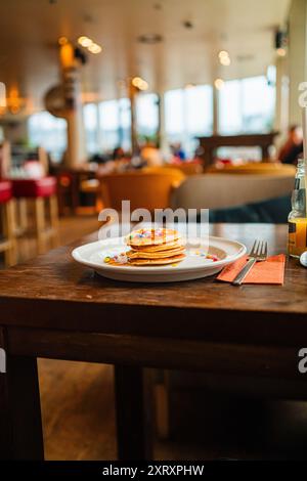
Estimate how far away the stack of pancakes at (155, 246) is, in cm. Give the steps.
Endpoints: (125, 252), (185, 252)
Real size: about 10.7 cm
Apparent size = 185 - 125 = 60 px
Focal length: about 480 px
Depth = focal length * real size / apparent size = 480 * 10.7 / 60 = 85.6 cm
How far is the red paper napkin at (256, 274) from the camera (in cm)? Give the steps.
Endpoints: (217, 275), (284, 275)
Real size: about 12.3 cm
Apparent size = 284 - 217 = 67 px
Depth = focal length * real size / apparent size = 480 * 12.3 / 67 = 88.1 cm
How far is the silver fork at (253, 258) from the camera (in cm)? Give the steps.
Endpoints: (264, 241), (240, 285)
Real size: about 10.4 cm
Apparent size = sqrt((264 - 240)^2 + (285 - 241)^2) = 50 px
Depth = focal length * real size / apparent size = 480 * 10.4 / 50 = 99.8 cm
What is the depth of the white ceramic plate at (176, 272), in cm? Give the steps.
Endpoints: (71, 253), (246, 253)
Real size: about 31.4 cm
Apparent size = 246 - 71 = 175 px
Depth = focal length * real size / apparent size = 480 * 31.4 / 175 = 86.1 cm
